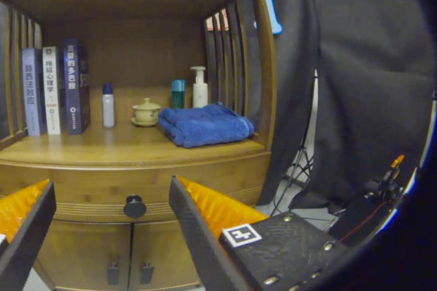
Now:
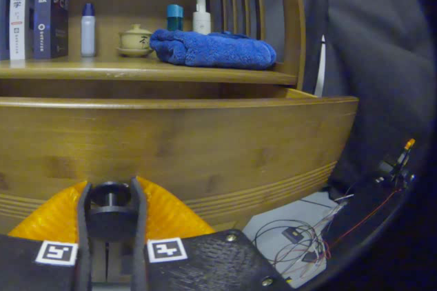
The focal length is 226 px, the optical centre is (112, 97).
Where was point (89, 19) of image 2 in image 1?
[109, 97]
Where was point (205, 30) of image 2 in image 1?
[203, 100]
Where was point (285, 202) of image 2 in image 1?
hidden
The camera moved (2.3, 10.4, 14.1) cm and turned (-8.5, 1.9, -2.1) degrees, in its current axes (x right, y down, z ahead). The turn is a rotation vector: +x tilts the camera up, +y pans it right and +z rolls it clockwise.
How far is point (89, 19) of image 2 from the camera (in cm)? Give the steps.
Match in image 1: (109, 97)
Lens distortion: too large to triangulate
Depth ~ 46.6 cm
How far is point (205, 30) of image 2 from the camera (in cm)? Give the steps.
Match in image 1: (203, 100)
Lens distortion: too large to triangulate
Depth ~ 47.3 cm
